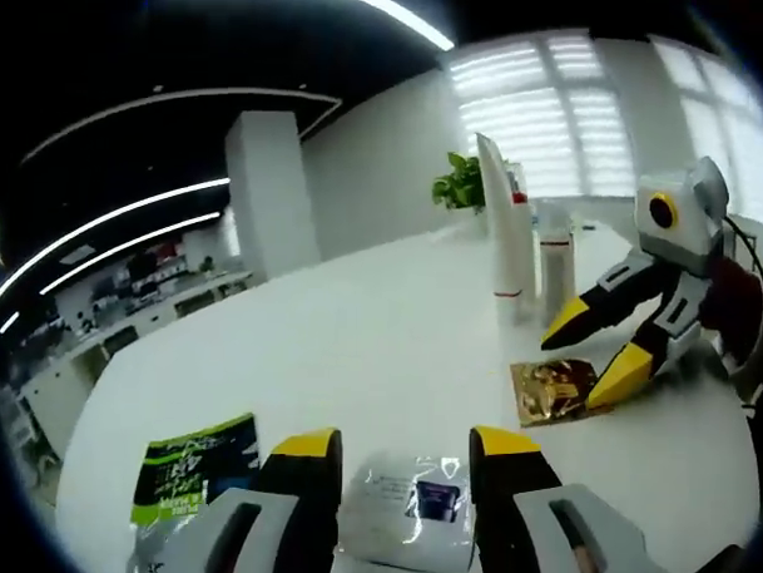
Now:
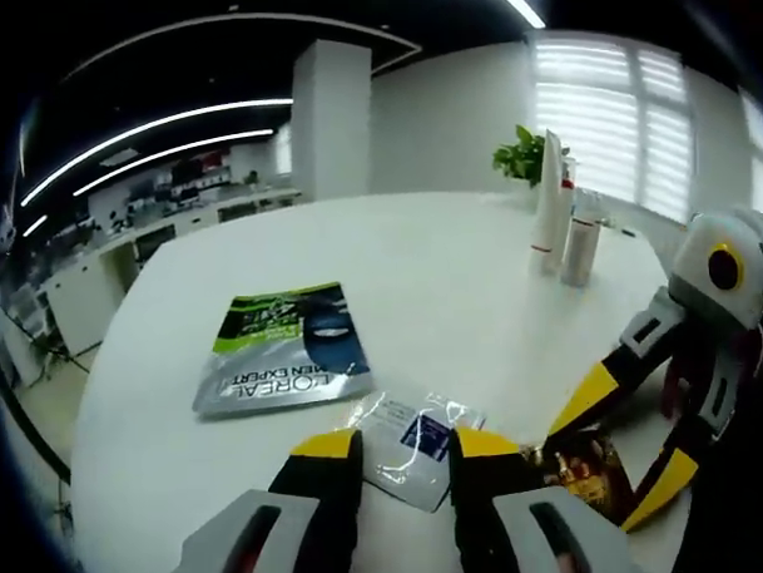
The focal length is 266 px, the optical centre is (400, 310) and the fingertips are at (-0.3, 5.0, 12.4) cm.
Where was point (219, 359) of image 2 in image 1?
[140, 531]
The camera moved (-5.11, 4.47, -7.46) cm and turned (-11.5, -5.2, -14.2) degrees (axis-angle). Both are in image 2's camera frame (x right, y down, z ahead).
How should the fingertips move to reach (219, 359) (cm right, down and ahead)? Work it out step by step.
In image 1: (140, 531)
Lens distortion: too large to triangulate
Depth ~ 16.1 cm
Right of the camera ~ -13.3 cm
Down from the camera ~ 3.6 cm
From the fingertips = (right, down, depth) - fingertips = (-13.3, 3.6, 16.1) - (-0.3, 5.0, 12.4) = (-13.0, -1.4, 3.7) cm
If I closed now, would that point be between the fingertips? no
